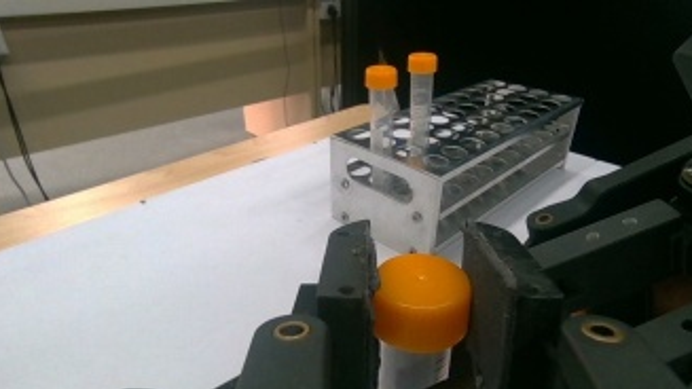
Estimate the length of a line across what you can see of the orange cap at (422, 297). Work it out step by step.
Real size ≈ 2.2 cm
Opposite edges: (422, 254), (422, 352)
Size in the image = 352 - 254 = 98 px
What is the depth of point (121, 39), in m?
1.32
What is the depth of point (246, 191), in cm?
42.7
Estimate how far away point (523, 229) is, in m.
0.39
